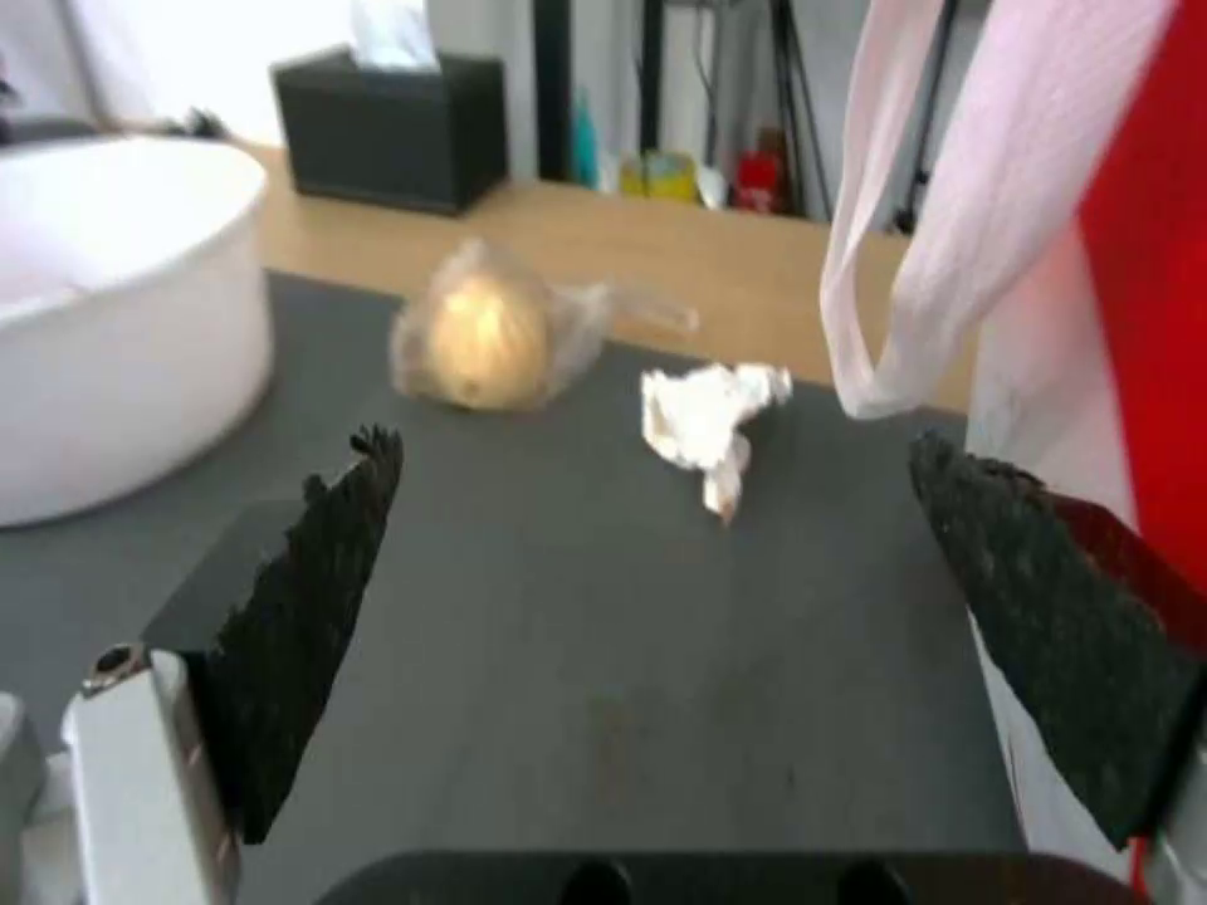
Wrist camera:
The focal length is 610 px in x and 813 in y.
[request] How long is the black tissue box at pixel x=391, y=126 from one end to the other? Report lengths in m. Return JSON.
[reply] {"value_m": 0.23}
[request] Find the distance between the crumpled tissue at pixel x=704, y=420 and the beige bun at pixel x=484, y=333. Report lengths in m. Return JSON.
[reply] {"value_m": 0.14}
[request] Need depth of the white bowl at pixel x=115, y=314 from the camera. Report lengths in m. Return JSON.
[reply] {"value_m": 0.28}
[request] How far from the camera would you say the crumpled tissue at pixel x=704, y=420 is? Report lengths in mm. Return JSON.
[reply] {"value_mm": 319}
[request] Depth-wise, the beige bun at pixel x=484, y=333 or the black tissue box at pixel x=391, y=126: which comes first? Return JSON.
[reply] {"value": "beige bun"}
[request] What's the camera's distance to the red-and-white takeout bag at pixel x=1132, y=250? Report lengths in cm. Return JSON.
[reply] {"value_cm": 11}
